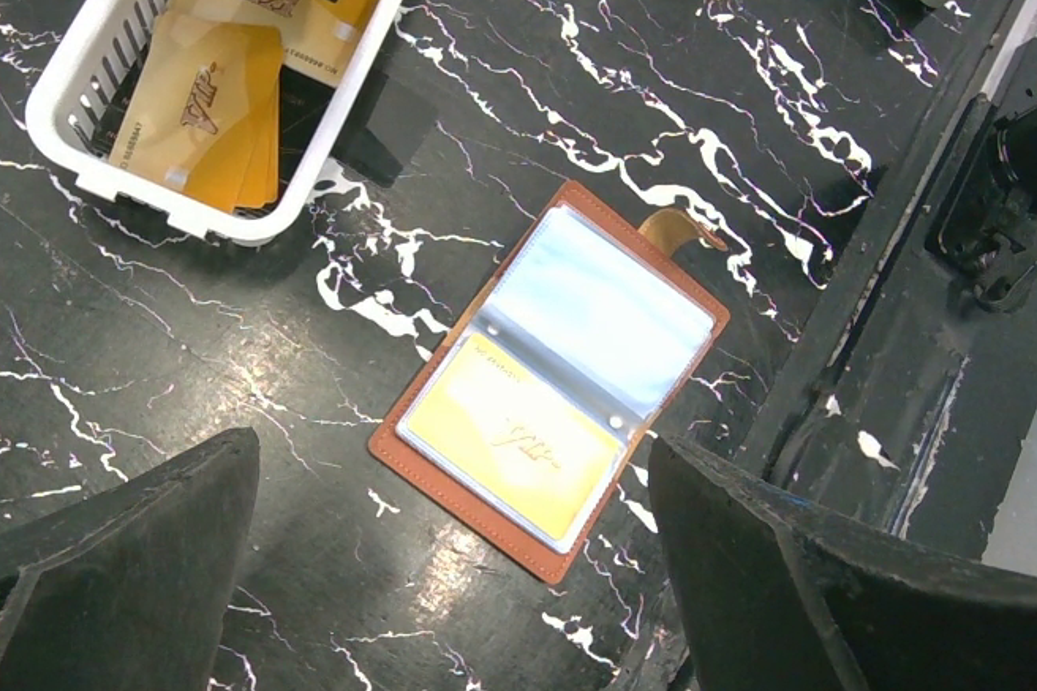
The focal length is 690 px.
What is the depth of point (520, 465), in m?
0.303
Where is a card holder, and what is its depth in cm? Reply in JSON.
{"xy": [554, 373], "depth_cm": 31.4}
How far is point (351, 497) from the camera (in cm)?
29.2
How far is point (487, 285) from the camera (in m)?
0.322
